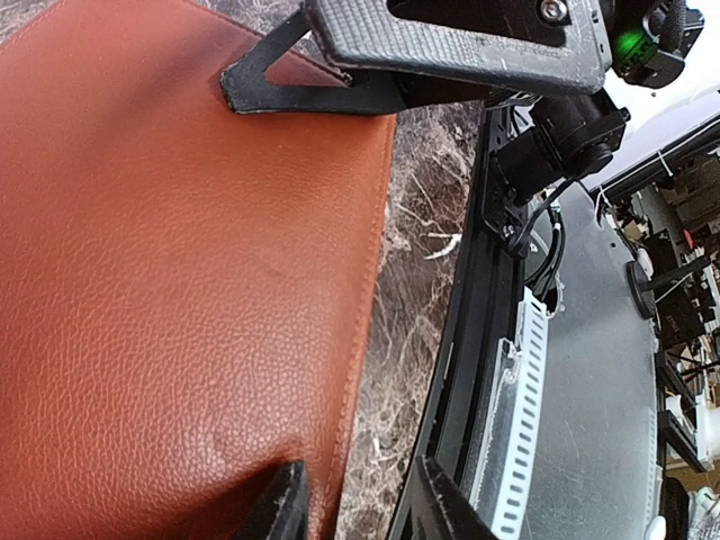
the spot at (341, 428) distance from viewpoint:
4.1 in
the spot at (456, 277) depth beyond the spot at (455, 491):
8.7 in
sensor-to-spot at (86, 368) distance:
2.9 in
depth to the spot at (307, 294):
4.5 in
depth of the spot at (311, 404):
4.0 in
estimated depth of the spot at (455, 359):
10.2 in
